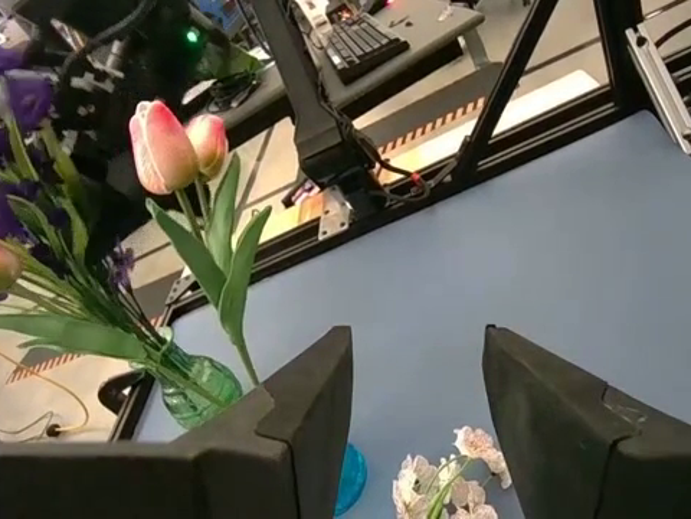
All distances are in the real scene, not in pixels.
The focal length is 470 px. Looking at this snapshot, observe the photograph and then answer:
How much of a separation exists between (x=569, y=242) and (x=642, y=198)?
0.087 metres

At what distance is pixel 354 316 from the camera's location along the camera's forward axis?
55.1 cm

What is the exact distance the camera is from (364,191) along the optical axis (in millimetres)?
645

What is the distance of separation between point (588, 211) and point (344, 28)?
0.947 meters

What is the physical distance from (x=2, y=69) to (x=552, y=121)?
0.569 metres

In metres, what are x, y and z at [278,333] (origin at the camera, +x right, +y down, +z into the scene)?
(-0.084, 0.095, 0.604)

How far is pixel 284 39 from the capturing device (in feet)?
1.848

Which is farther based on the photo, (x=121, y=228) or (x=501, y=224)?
(x=501, y=224)

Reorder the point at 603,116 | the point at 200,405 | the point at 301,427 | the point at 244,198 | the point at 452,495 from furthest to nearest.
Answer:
the point at 244,198 → the point at 603,116 → the point at 200,405 → the point at 452,495 → the point at 301,427

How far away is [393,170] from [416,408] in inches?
14.22

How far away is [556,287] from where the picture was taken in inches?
16.94

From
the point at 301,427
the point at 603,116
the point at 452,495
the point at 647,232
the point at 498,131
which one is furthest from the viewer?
the point at 498,131

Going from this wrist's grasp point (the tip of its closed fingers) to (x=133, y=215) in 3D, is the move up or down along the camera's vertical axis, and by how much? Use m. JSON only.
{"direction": "up", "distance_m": 0.052}

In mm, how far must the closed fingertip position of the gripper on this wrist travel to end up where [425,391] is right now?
339

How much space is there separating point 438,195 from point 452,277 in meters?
0.156

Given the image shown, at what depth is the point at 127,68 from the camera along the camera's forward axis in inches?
13.21

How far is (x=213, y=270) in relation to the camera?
0.281 metres

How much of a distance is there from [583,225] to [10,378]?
371.7 cm

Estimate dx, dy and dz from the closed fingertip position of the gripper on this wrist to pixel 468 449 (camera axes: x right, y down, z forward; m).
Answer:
(0.065, 0.107, 0.198)

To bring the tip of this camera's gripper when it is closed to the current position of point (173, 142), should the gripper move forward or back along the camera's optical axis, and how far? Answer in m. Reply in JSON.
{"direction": "forward", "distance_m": 0.134}

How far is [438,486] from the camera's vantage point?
332 mm

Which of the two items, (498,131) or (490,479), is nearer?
(490,479)

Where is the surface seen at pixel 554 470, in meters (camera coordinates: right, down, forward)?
(0.032, 0.033, 0.069)

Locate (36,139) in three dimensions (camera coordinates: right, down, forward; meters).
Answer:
(-0.185, -0.072, 0.292)

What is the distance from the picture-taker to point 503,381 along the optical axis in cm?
8.9

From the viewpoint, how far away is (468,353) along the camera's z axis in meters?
0.431

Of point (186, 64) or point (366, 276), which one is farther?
point (366, 276)
